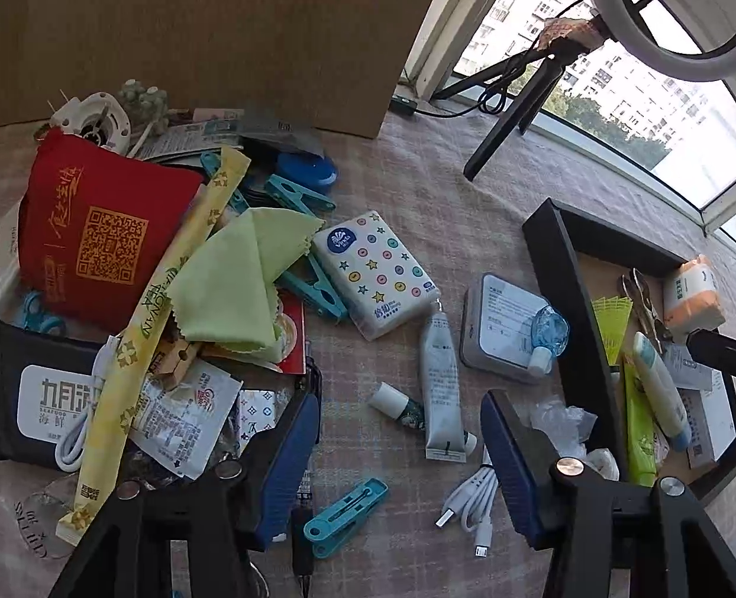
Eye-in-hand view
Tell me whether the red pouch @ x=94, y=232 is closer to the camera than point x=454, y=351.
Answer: yes
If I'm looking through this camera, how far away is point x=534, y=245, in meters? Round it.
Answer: 0.31 meters
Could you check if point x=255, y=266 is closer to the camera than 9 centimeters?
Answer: no
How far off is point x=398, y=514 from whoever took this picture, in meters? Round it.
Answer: 0.18 meters
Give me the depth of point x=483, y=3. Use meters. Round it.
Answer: 0.27 meters
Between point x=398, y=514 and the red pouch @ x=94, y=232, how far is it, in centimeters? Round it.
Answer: 23 centimeters
